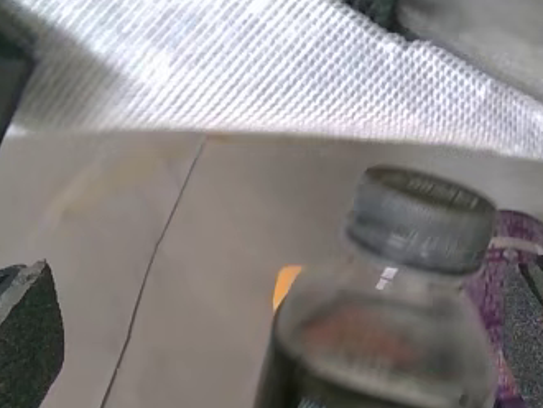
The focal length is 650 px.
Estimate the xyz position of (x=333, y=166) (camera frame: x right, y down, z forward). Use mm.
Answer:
(38, -22, 395)

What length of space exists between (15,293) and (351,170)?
301 mm

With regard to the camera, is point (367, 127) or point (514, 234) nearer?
point (367, 127)

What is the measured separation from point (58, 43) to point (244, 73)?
32 mm

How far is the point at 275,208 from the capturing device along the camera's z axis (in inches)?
14.71

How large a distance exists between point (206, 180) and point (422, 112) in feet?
0.901

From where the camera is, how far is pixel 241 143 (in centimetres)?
41.9

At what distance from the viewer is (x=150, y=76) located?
0.118 metres

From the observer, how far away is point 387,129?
120mm

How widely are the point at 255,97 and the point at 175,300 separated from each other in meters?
0.203

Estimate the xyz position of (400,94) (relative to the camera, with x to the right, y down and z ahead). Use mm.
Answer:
(23, -20, 116)

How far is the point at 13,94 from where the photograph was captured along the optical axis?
110 millimetres

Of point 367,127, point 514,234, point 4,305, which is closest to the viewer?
point 4,305

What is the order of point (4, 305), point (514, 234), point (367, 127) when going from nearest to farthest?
point (4, 305)
point (367, 127)
point (514, 234)

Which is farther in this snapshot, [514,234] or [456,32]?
[514,234]

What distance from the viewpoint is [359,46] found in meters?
0.113

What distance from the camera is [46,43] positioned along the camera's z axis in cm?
11.5

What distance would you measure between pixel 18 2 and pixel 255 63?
0.041 m

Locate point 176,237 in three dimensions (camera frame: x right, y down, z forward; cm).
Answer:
(-4.8, 1.8, 34.1)

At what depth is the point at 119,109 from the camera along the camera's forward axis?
0.121 metres

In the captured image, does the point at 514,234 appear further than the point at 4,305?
Yes

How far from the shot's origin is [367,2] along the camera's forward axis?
10.3cm
